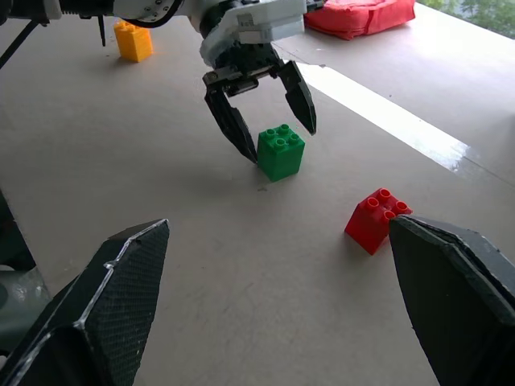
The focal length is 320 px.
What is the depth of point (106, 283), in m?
0.063
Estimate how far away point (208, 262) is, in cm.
23.3
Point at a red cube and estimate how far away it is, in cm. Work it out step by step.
Location: (376, 219)
Endpoints: (355, 241), (394, 197)
Apparent size = √((394 − 355)² + (241 − 197)²) = 59 px
Real size ≈ 4.6 cm
Depth = focal length × real size ÷ apparent size = 320 × 4.6 ÷ 59 = 24.9 cm
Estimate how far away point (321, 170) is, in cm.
30.1
